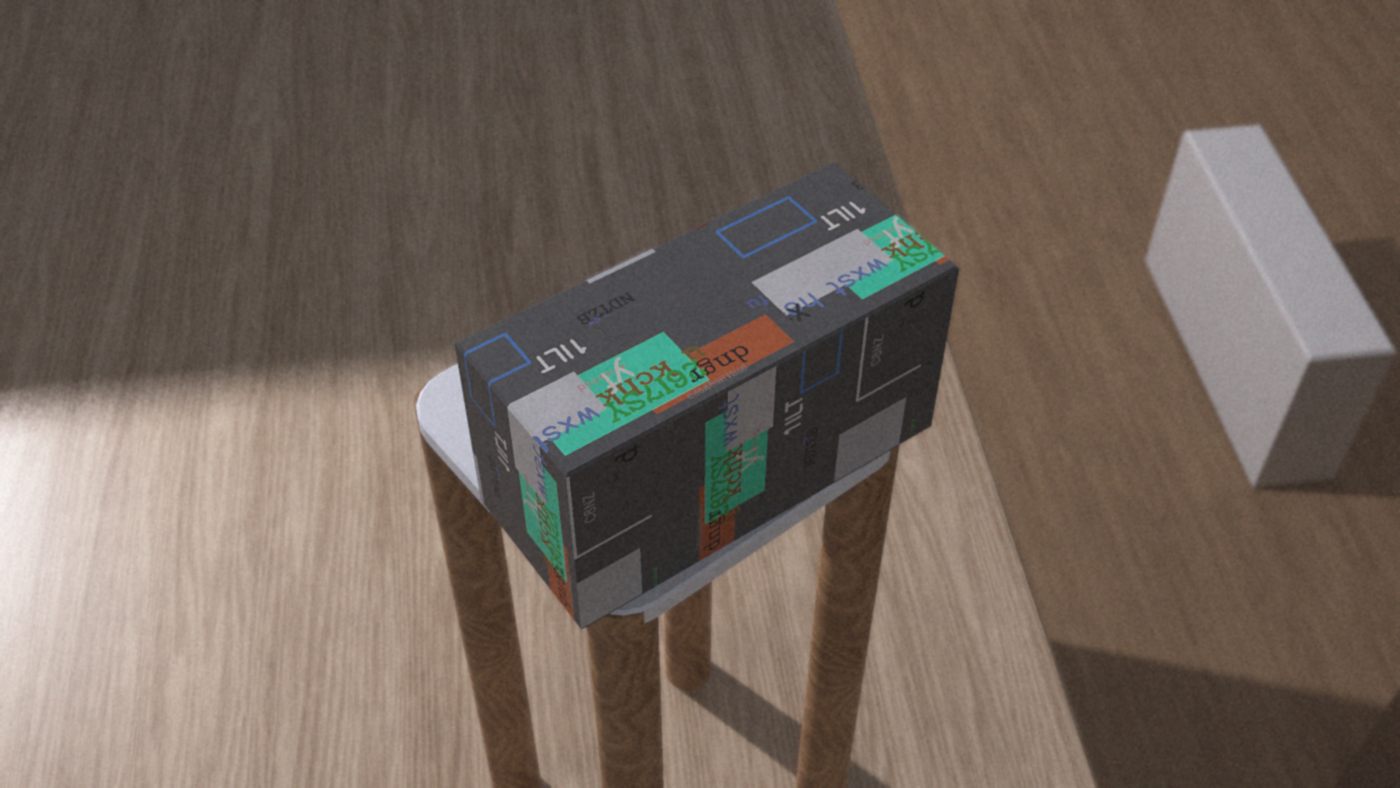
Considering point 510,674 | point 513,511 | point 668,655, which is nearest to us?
point 513,511

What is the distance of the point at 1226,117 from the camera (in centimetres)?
236.5

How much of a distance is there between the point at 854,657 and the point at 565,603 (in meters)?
0.164

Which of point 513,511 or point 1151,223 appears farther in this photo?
point 1151,223

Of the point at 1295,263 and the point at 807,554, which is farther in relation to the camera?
the point at 1295,263

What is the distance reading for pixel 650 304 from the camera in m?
0.405

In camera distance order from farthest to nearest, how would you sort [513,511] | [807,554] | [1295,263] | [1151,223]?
[1151,223] > [1295,263] > [807,554] > [513,511]

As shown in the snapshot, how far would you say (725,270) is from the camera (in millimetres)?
414

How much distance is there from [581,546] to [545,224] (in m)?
0.536

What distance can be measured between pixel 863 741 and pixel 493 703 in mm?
180

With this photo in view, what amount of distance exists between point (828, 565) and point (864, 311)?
133mm

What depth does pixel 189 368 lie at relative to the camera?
82.7cm

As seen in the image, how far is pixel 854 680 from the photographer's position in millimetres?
562

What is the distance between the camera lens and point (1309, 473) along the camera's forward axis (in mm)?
1872

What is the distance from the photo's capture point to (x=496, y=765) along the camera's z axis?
62.9 centimetres

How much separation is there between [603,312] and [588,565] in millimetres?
66

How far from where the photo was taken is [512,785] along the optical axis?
640mm

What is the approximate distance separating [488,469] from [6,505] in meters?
0.448

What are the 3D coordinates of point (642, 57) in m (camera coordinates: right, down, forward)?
(-0.038, -0.223, 1.014)

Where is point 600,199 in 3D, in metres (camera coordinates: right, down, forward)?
(-0.060, -0.117, 0.920)

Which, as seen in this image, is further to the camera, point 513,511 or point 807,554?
point 807,554

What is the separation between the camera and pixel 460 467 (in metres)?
0.456

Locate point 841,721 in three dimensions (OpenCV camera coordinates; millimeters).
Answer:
(54, 124, 581)
